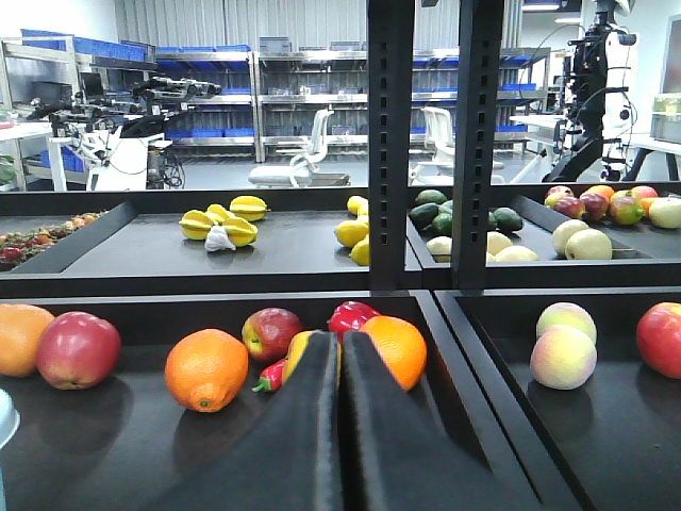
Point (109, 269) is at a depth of one hundred eight centimetres.
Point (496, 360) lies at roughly sixty-five centimetres from the camera.
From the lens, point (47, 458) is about fifty-four centimetres away.
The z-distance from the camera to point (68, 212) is one hundred fifty-one centimetres.
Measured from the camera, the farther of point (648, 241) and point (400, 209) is point (648, 241).
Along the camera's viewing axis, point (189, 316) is seventy-six centimetres out.
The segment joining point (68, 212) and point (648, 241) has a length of one hundred fifty-one centimetres.
